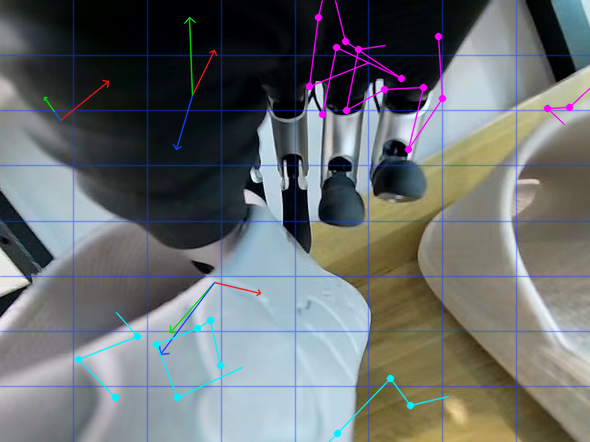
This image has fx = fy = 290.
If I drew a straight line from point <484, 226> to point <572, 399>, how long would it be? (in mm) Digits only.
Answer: 84
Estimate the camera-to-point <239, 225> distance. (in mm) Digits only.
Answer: 80
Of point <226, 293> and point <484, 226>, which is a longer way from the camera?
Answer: point <484, 226>
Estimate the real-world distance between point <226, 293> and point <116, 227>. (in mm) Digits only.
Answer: 41
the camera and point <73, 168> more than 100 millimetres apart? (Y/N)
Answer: N
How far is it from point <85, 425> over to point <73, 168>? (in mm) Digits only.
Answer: 57
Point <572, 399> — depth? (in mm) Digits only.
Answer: 109
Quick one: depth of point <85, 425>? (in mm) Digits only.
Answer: 64
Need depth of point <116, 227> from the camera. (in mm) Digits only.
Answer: 83
